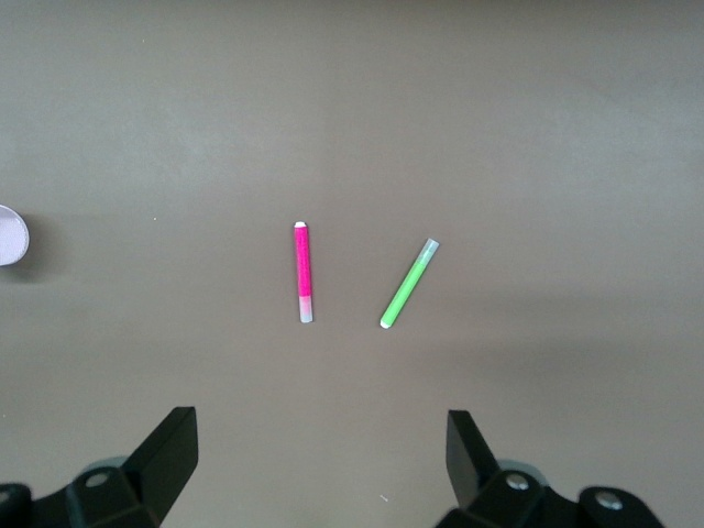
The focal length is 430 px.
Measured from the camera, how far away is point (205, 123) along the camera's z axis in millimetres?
539

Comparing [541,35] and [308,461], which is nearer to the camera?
[541,35]

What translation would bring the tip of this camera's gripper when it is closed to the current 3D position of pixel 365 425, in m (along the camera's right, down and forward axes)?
(0.026, 0.165, 0.436)

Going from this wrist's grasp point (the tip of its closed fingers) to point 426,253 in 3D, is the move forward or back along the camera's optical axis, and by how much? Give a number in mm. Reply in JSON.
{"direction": "forward", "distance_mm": 387}

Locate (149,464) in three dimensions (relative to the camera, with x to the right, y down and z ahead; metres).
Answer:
(-0.056, 0.054, 0.114)

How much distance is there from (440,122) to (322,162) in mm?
157

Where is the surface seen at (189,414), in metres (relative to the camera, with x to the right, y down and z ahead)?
(-0.057, 0.051, 0.146)

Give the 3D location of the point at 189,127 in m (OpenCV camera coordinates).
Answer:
(-0.210, -0.177, 0.540)

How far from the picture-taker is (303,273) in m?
0.557

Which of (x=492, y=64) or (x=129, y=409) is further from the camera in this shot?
(x=129, y=409)

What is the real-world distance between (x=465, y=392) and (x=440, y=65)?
431mm

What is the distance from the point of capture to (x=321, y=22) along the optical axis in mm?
519

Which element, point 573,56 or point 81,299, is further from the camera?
point 81,299

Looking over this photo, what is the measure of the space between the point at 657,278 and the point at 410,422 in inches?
15.13

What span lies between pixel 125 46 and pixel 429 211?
1.425 feet

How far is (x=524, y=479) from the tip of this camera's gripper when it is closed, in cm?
8.0

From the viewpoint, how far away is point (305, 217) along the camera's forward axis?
1.823 ft

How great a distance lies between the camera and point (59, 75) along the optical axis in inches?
20.99

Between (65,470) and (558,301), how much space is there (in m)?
0.741

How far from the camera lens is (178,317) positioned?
0.579 meters

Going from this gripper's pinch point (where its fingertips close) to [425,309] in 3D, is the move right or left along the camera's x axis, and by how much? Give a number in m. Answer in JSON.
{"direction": "right", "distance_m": 0.105}

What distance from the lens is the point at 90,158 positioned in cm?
54.8

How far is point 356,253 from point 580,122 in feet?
1.074

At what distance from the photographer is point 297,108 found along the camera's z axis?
1.754ft

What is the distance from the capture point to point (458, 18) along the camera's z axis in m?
0.516
